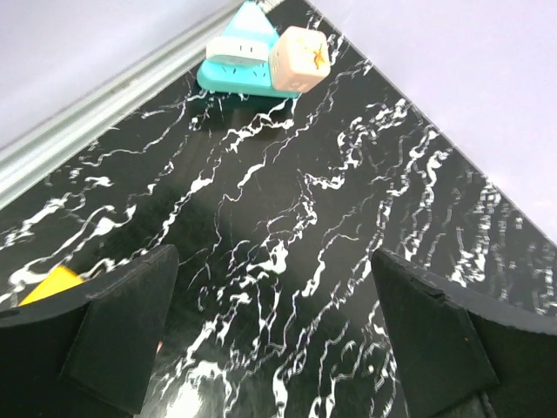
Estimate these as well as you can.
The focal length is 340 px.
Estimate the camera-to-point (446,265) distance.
20.4in
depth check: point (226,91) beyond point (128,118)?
Yes
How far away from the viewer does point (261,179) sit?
16.8in
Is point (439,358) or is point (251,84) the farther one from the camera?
Point (251,84)
